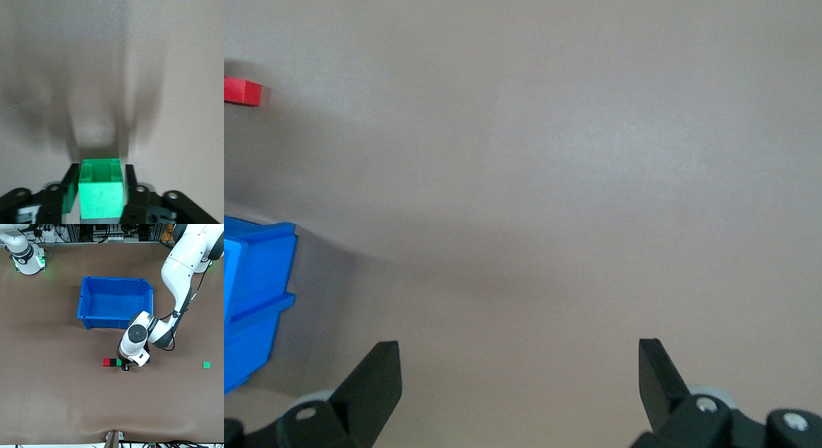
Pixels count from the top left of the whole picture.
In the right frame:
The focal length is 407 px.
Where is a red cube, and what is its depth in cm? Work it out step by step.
Position in the image: (240, 91)
Endpoints: (239, 104), (242, 79)
Apparent span = √((242 - 239)² + (104 - 79)²) = 25 px
True span ≈ 3.9 cm
Distance = focal length × true span / apparent span = 407 × 3.9 / 25 = 63.5 cm
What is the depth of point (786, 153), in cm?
63.8
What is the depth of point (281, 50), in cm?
65.8
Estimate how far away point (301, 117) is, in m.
0.662
